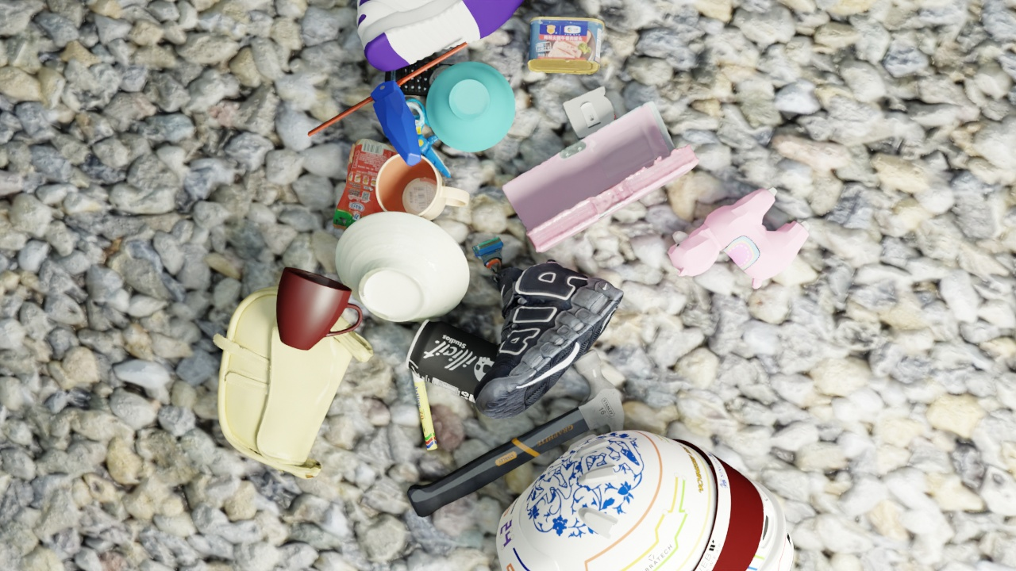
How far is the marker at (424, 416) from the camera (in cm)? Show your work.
Opposite edges: (417, 373), (432, 450)
Physical size across the line of sight ≈ 10.7 cm
Apparent size = √((432 − 417)² + (450 − 373)²) = 78 px
Focal length ≈ 730 px
Distance = focal length × physical size ÷ apparent size = 730 × 10.7 ÷ 78 = 100.1 cm
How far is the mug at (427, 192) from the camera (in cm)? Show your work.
Opposite edges: (375, 179), (469, 199)
Physical size across the line of sight ≈ 12.5 cm
Apparent size = √((469 − 375)² + (199 − 179)²) = 96 px
Distance = focal length × physical size ÷ apparent size = 730 × 12.5 ÷ 96 = 95.1 cm
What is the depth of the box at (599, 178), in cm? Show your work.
Opposite edges: (528, 237), (690, 146)
Physical size across the line of sight ≈ 23.9 cm
Apparent size = √((690 − 528)² + (237 − 146)²) = 186 px
Distance = focal length × physical size ÷ apparent size = 730 × 23.9 ÷ 186 = 93.8 cm
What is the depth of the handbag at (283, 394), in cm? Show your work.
Opposite edges: (355, 331), (290, 473)
Physical size across the line of sight ≈ 20.9 cm
Apparent size = √((355 − 290)² + (473 − 331)²) = 156 px
Distance = focal length × physical size ÷ apparent size = 730 × 20.9 ÷ 156 = 97.8 cm
